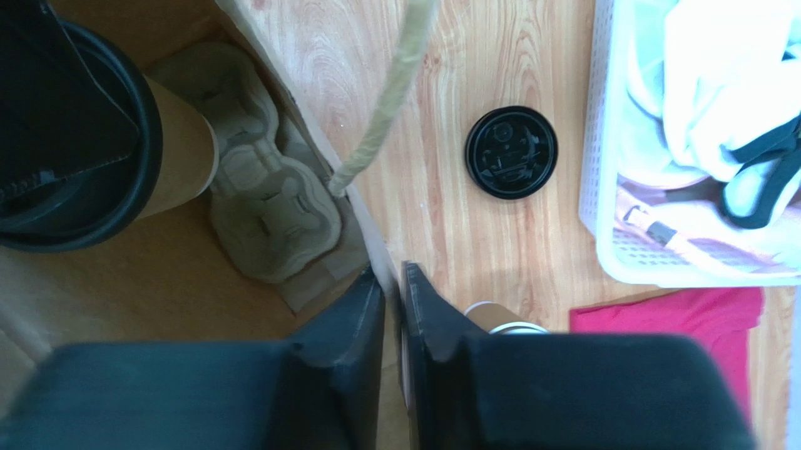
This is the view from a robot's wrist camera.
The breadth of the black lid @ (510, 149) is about 9.3 cm.
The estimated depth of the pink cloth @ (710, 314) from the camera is 45.6 cm.
